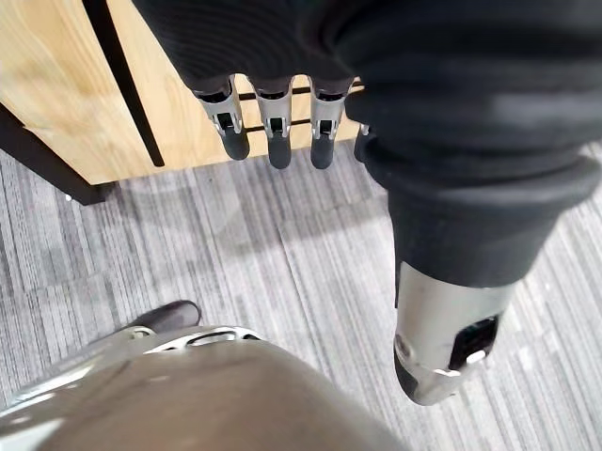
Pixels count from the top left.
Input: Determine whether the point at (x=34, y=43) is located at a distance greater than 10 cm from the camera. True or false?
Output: true
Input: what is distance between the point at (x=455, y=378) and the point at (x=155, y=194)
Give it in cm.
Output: About 62 cm.
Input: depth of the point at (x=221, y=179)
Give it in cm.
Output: The camera is 61 cm from the point at (x=221, y=179).
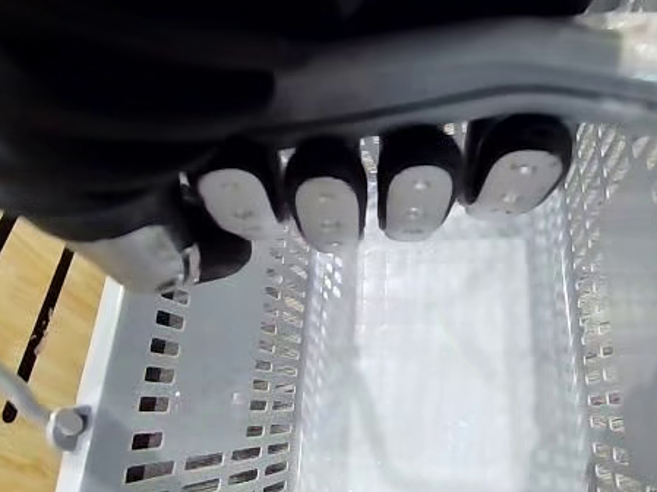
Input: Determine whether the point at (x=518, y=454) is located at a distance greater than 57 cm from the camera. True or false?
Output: false
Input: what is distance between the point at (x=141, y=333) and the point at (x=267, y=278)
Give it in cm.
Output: About 12 cm.
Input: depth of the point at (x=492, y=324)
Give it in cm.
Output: The camera is 34 cm from the point at (x=492, y=324).
